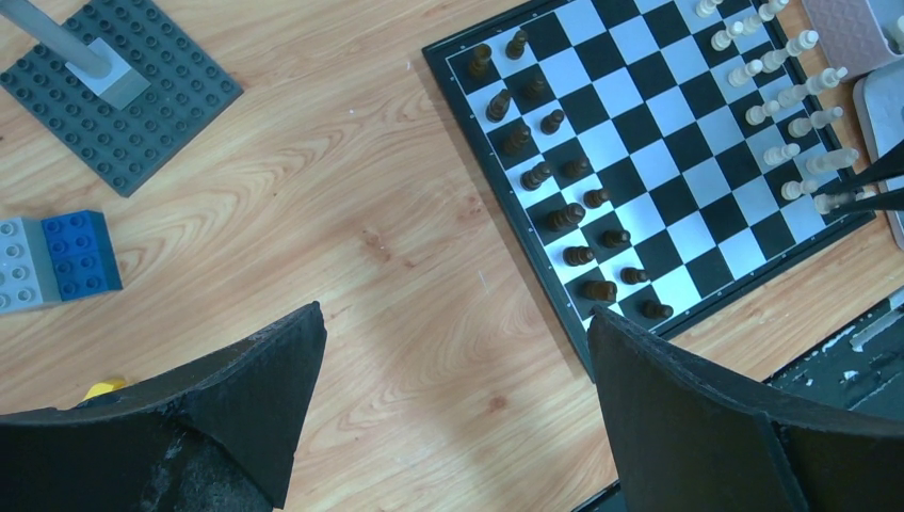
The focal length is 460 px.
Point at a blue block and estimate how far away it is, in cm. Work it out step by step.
Pixel: (80, 245)
Opposite edges: (71, 213), (92, 295)
Size in pixels = sqrt((92 - 71)^2 + (295 - 213)^2) = 85 px
Physical size ≈ 6.3 cm
Depth = focal length * physical size / size in pixels = 460 * 6.3 / 85 = 34.1 cm
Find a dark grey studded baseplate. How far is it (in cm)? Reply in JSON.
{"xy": [127, 141], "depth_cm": 36.1}
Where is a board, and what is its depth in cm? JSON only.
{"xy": [623, 56], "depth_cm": 40.4}
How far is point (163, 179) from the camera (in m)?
0.37
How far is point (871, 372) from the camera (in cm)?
44.3
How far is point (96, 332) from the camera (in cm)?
36.1
